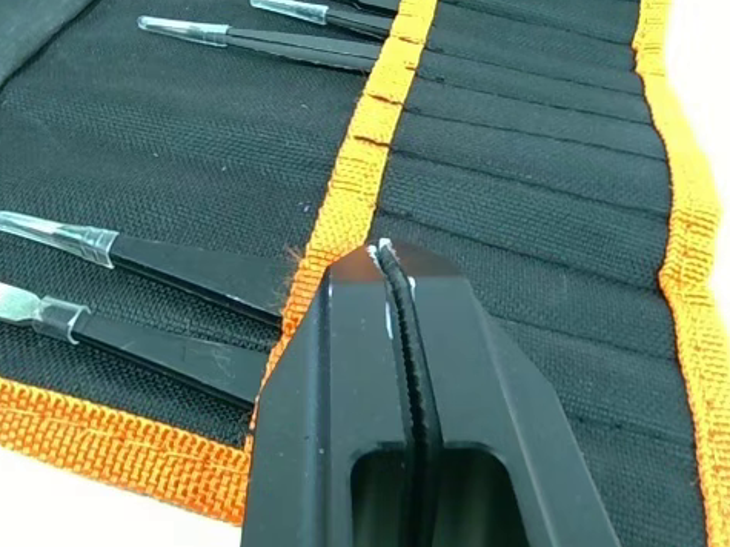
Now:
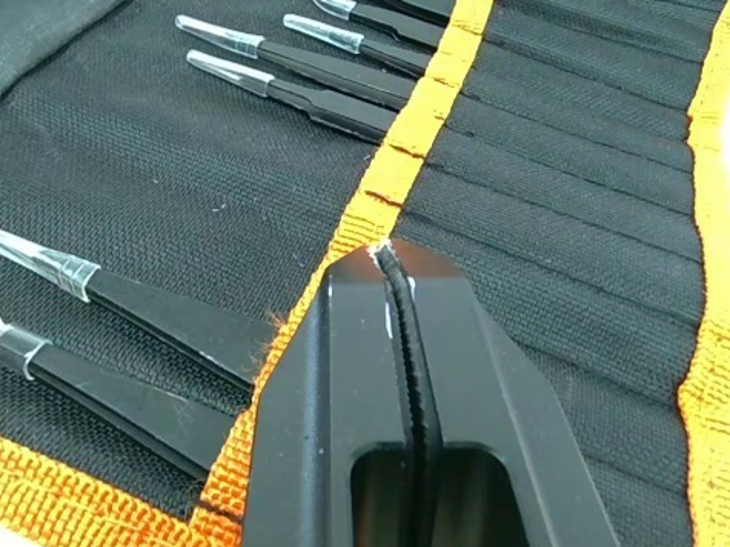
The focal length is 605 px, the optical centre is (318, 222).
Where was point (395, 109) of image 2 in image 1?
[368, 71]
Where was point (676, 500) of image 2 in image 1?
[669, 364]
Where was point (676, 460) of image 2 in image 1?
[665, 332]
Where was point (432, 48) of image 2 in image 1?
[393, 12]
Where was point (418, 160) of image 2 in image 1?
[397, 106]
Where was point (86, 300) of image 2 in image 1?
[111, 266]
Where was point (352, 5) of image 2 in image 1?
out of view
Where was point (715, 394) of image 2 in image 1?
[690, 273]
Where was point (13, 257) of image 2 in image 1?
[34, 237]
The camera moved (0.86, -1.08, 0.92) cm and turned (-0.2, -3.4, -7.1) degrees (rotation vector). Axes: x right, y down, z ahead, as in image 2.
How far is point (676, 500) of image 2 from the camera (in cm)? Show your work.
Match in image 1: (669, 364)
Lens distortion: too large to triangulate
Estimated depth: about 9.2 cm
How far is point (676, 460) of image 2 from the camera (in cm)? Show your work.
Match in image 1: (665, 332)
Lens distortion: too large to triangulate
Estimated depth: about 9.7 cm
